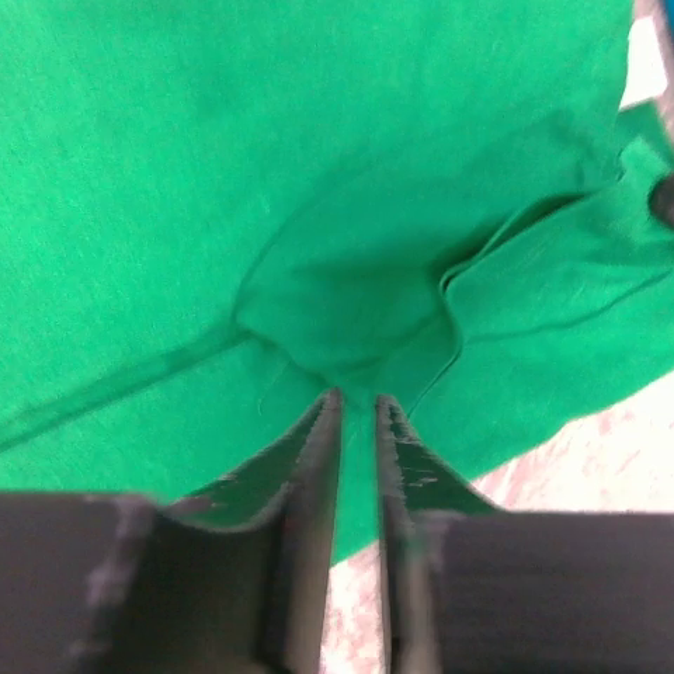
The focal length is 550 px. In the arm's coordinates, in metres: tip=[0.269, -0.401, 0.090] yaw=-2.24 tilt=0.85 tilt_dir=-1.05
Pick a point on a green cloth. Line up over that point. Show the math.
Green cloth: at (215, 211)
Spot straight below the gripper: (300, 370)
Offset right in the image ≈ -0.030 m
Offset up in the image ≈ 0.057 m
Image right, in the arm's axes = (cos(yaw), sin(yaw)) = (cos(-2.24), sin(-2.24)) = (-0.620, -0.784)
Image up, in the arm's axes = (-sin(yaw), cos(yaw)) = (0.784, -0.620)
Move = offset right × image right + offset up × image up = -0.030 × (-0.620, -0.784) + 0.057 × (0.784, -0.620) = (0.063, -0.012) m
New position = tip + move = (0.269, -0.401) + (0.063, -0.012) = (0.332, -0.413) m
Length of the move = √(0.063² + (-0.012)²) = 0.064 m
Lined up to begin with (within 0.02 m)? 0.064 ≥ 0.02, so no
